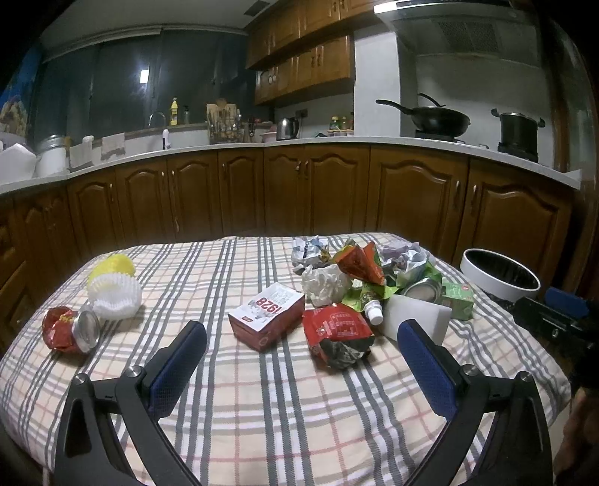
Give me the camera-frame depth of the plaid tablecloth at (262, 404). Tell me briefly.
The plaid tablecloth at (262, 404) sits 18.6 cm from the camera.
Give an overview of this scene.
A table covered with a checked cloth stands in a kitchen, with a pile of crumpled packaging and other litter on it and a few more items off to the left. Behind it, a counter with brown wooden cabinets runs along the wall, with cookware on the right. Two black gripper fingers with blue pads reach in from the bottom of the view.
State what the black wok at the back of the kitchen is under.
The wok is under the range hood.
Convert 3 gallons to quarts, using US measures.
Three US gallons equal 12 quarts.
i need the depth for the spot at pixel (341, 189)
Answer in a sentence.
From the lens, the spot at pixel (341, 189) is about 116.9 cm away.
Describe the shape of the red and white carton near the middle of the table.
A rectangular box
